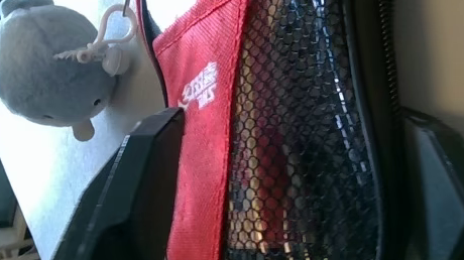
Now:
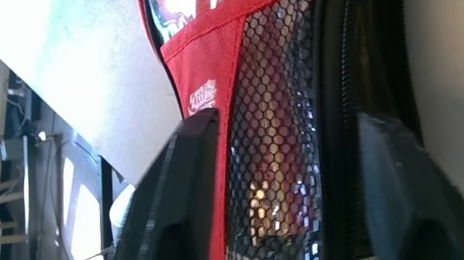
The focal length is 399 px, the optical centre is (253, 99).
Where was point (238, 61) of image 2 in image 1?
moved
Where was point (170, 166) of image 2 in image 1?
on the gripper
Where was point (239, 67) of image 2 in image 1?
moved
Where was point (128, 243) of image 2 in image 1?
on the gripper
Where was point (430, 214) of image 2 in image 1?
on the gripper
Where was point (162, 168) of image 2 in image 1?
on the gripper
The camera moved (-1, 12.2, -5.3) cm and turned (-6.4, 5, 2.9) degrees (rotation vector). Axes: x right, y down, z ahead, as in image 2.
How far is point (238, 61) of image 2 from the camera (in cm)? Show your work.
Match in image 1: it moved, so can't triangulate
Depth ≈ 15.7 cm
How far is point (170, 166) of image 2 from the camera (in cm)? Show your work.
Match in image 1: it moves with the camera, so can't triangulate
Depth ≈ 8.8 cm
